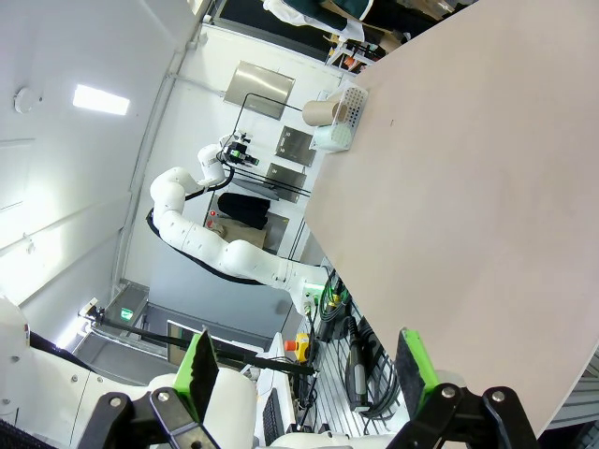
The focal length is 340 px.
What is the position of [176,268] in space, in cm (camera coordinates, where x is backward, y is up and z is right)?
(-417.1, -40.8, -160.8)

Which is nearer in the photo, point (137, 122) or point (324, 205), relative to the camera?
point (324, 205)

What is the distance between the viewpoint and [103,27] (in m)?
2.018

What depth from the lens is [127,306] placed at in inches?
175.16

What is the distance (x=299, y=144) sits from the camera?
14.228ft

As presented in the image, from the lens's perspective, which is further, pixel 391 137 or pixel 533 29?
pixel 391 137

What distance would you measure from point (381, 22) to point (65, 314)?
3988 millimetres

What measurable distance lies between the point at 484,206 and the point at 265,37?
4.407 meters

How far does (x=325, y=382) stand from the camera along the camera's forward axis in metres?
0.975

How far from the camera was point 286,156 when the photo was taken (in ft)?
14.302

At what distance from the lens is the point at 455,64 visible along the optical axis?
0.481 meters

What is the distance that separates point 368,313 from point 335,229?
13.93 inches

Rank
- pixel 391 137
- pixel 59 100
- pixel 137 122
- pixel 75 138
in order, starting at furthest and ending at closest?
pixel 137 122 > pixel 75 138 > pixel 59 100 > pixel 391 137

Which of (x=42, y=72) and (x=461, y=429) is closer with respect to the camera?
(x=461, y=429)

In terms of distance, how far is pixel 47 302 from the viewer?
2.629m

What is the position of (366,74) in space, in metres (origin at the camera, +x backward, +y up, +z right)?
(-1.023, 0.538, 0.215)

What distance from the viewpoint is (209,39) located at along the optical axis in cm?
378.9

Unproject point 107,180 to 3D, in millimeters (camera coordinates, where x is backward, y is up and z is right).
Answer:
(-3226, 616, -2093)

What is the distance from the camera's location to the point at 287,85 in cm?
409.7

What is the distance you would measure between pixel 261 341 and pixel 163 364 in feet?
5.852

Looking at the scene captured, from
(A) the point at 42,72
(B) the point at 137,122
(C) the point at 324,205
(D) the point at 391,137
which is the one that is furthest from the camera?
(B) the point at 137,122

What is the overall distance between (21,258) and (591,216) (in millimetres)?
3026

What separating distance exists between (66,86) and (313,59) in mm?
3070
